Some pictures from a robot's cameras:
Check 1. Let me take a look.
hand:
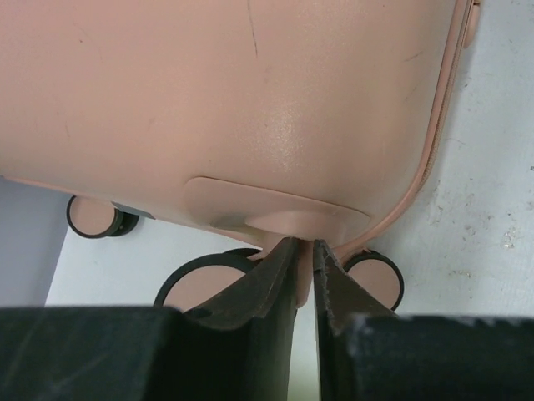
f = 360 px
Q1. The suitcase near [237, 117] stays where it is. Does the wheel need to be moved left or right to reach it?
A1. Left

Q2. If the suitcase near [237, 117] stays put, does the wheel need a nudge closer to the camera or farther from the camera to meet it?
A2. Closer

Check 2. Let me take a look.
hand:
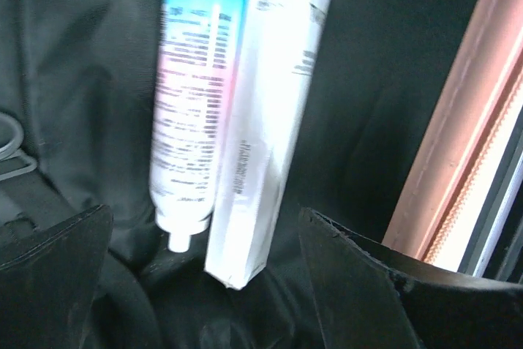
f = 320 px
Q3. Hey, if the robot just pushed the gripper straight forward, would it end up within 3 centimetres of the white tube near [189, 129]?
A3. Yes

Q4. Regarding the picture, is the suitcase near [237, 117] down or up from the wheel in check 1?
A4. Up

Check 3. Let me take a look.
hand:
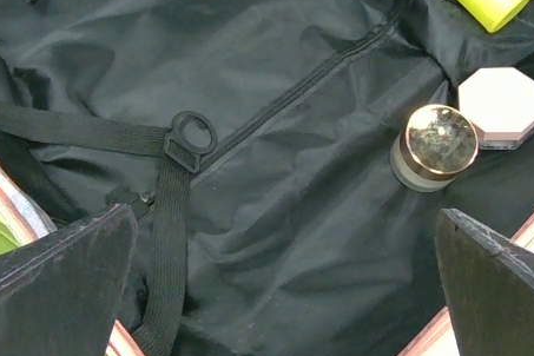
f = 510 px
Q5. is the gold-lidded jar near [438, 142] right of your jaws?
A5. Yes

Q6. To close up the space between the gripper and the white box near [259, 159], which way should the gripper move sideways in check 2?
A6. Right

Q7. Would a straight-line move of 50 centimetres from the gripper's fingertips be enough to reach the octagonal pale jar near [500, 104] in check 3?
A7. Yes

